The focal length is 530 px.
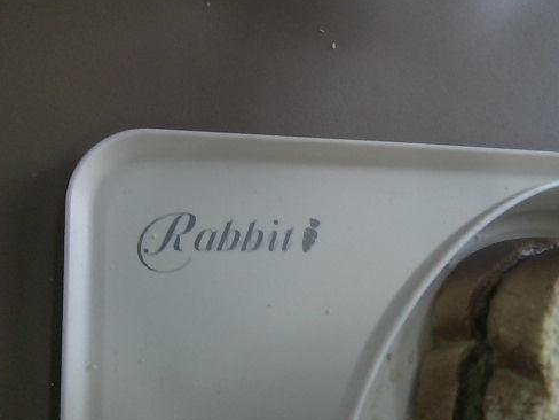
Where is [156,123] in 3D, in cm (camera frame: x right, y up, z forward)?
(-6.0, 4.2, 26.1)

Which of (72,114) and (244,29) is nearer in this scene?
(72,114)

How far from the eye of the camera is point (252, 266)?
0.852 feet

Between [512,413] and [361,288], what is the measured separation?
0.133 metres

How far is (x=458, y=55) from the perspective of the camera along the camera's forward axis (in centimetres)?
32.4

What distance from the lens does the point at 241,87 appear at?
0.277 m

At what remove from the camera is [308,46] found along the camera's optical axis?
0.967 ft

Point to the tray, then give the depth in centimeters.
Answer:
(203, 348), 24.6 centimeters

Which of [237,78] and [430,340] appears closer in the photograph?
[430,340]

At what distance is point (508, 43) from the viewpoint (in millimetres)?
336

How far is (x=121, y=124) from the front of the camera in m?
0.257

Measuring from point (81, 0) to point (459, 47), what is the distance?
0.214m

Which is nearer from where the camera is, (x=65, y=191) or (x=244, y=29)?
(x=65, y=191)

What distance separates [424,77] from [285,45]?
84mm

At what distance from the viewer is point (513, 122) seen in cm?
32.3

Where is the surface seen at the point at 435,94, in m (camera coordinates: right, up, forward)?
(0.090, 0.066, 0.311)

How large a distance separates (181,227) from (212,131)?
51 mm

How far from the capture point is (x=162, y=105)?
26.4cm
